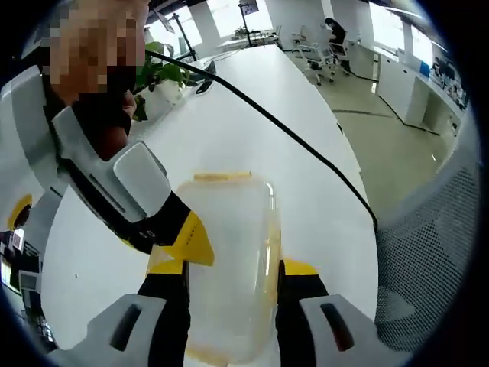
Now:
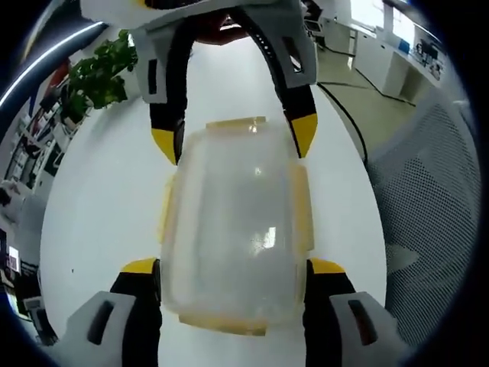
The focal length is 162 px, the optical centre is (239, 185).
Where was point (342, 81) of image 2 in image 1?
[364, 109]
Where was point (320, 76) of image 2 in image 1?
[342, 105]
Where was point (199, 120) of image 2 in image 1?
[211, 162]
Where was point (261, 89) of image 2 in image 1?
[278, 131]
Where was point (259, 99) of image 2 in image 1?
[274, 145]
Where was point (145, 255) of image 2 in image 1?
hidden
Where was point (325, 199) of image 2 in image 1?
[322, 267]
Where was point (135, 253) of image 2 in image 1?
[138, 281]
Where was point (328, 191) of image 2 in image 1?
[328, 259]
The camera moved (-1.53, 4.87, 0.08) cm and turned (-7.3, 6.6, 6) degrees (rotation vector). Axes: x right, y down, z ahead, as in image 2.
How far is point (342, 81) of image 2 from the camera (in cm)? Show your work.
Same point in image 1: (364, 109)
Lens distortion: too large to triangulate
Depth by eye ≈ 148.4 cm
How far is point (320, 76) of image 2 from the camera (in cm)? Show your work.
Same point in image 1: (342, 105)
Lens distortion: too large to triangulate
Depth by eye ≈ 158.1 cm
